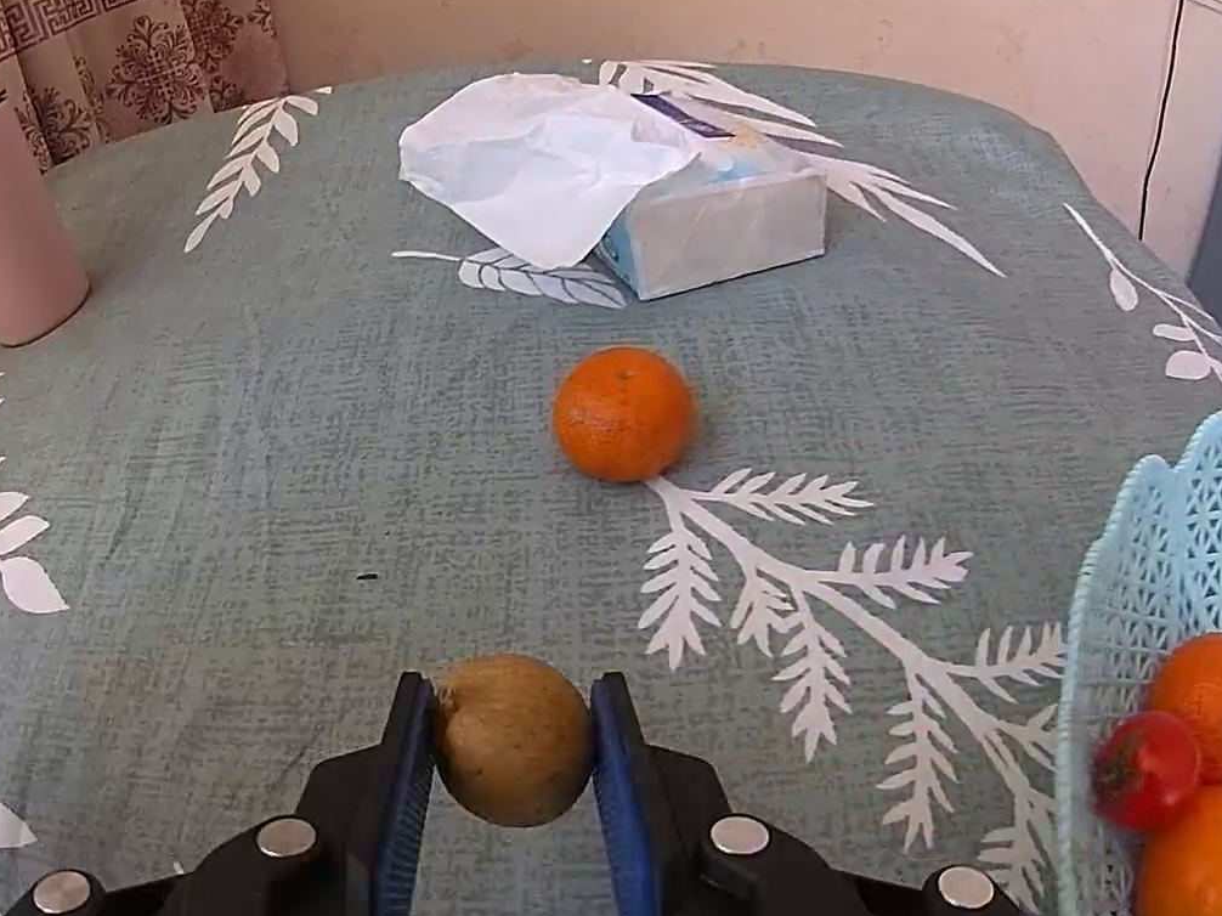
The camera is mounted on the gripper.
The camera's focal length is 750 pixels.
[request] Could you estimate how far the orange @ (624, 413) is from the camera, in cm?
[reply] I'd say 20.1 cm.
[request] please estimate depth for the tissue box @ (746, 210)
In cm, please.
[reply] Close to 25.7 cm.
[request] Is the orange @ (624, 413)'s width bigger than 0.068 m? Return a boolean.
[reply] False
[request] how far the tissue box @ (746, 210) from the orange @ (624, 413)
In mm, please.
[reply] My estimate is 119 mm.
